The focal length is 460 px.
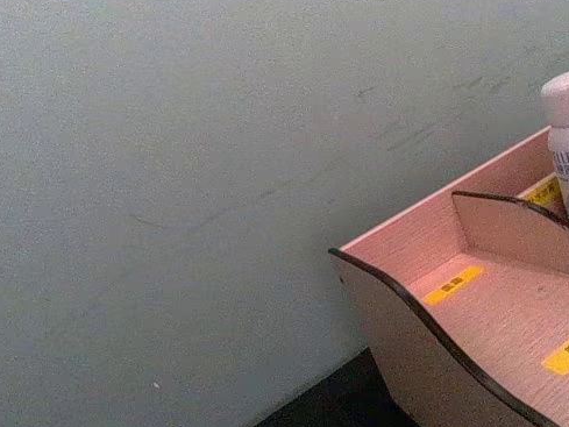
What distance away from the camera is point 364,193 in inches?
18.39

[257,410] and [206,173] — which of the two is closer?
[206,173]

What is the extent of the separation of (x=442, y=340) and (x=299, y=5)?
312mm

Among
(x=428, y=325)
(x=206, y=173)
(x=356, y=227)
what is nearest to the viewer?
(x=428, y=325)

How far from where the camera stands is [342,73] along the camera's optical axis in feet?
1.433

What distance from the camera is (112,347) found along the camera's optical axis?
0.428m

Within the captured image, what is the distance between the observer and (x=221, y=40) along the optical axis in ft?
1.294

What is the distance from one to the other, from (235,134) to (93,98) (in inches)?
4.73

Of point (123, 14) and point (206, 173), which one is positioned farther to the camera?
point (206, 173)

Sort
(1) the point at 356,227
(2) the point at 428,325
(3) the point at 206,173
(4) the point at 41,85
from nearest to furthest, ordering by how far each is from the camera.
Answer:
(2) the point at 428,325
(4) the point at 41,85
(3) the point at 206,173
(1) the point at 356,227

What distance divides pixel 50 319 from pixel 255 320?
0.179 m

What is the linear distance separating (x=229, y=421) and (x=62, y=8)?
40.6cm

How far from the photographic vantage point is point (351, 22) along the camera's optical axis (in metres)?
0.428

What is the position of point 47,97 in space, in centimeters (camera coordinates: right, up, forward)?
(-18.6, 9.2, 36.5)

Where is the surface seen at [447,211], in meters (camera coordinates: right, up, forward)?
(0.142, 0.002, 0.391)

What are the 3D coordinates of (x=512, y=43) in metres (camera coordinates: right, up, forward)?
(0.263, 0.196, 0.499)

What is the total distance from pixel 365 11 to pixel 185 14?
0.172m

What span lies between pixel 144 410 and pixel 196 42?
1.119ft

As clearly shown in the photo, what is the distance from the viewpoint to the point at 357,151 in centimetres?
45.9

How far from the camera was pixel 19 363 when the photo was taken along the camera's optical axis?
15.96 inches

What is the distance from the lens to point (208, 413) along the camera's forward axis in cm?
47.0

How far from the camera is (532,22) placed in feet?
1.649

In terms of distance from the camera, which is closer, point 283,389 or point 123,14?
point 123,14
